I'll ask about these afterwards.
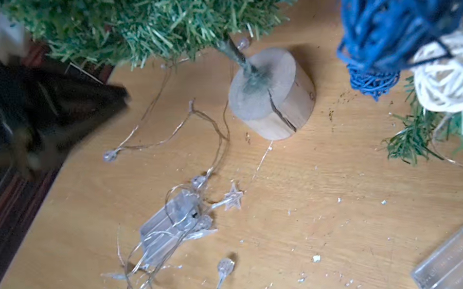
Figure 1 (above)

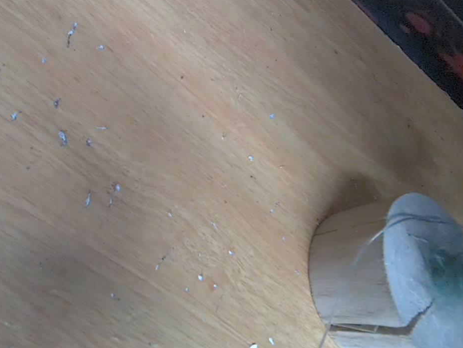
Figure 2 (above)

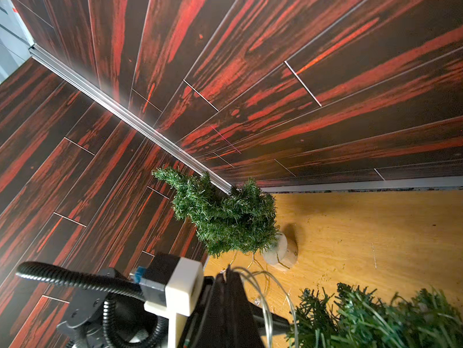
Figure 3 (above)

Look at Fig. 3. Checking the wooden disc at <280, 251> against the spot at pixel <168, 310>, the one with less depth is the spot at pixel <168, 310>.
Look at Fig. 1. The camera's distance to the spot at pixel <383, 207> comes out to 28 cm.
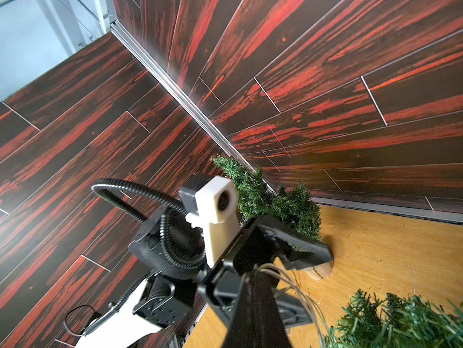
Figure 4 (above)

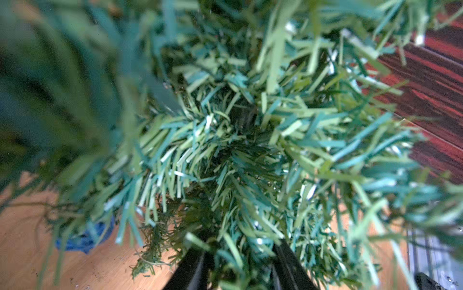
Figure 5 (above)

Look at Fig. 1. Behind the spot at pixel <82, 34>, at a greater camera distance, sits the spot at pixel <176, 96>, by 30 cm.
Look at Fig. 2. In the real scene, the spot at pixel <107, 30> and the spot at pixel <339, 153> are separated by 20 cm, point to point.
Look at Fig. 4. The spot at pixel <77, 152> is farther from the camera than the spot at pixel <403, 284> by 37 cm.
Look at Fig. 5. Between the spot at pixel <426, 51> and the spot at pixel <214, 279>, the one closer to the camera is the spot at pixel <214, 279>.
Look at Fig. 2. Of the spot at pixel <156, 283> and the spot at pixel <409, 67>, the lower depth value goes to the spot at pixel <156, 283>.
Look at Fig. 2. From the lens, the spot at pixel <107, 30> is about 20 cm away.
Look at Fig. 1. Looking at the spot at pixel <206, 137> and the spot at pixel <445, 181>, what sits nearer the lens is the spot at pixel <445, 181>.
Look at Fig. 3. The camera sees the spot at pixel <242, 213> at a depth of 46 cm.
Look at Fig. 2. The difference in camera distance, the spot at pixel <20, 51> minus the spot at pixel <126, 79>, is -4 cm.
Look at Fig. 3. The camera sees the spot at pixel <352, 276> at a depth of 44 cm.
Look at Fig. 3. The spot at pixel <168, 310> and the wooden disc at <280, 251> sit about 44 cm from each other.
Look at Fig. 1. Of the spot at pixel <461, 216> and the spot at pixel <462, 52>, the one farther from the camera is the spot at pixel <461, 216>.
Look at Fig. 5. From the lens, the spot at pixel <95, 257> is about 24 cm away.
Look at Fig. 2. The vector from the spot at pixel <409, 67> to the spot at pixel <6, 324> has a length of 44 cm.
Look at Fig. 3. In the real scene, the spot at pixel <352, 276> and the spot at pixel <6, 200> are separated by 103 cm, point to point.
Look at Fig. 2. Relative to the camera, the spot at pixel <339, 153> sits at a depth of 30 cm.
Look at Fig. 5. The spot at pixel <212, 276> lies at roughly 6 cm from the camera.
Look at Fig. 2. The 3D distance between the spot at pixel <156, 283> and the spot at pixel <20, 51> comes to 14 cm.
